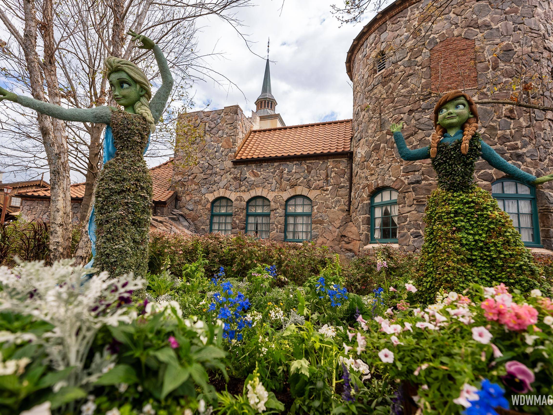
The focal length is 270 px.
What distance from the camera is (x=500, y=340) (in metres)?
1.25

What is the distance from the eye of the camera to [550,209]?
6.14 metres

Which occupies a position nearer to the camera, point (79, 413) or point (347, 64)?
point (79, 413)

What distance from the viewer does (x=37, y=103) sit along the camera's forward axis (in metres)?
3.02

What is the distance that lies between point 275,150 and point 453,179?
8400 millimetres

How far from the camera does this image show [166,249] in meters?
6.04

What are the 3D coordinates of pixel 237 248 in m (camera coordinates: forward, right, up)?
(6.23, -0.89, -0.94)

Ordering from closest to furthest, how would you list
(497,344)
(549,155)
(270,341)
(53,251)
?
1. (497,344)
2. (270,341)
3. (53,251)
4. (549,155)

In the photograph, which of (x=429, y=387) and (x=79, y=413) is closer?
(x=79, y=413)

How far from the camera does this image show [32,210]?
39.6ft

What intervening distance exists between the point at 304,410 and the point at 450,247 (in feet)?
6.98

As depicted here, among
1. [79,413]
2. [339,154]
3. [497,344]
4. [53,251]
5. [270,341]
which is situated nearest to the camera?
[79,413]

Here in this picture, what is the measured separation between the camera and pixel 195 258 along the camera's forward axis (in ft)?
20.7

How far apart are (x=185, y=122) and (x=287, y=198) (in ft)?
18.9

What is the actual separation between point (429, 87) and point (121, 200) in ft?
25.8

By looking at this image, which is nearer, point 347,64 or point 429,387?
point 429,387

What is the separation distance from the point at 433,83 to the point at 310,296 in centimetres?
688

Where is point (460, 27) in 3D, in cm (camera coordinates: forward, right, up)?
(699, 482, 473)

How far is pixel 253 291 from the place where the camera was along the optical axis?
3.79m

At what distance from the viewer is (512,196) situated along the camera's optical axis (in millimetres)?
6456

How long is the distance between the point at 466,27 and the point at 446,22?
0.52 m

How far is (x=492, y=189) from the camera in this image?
6542 millimetres

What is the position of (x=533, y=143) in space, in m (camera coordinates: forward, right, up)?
(6.37, 6.16, 1.53)
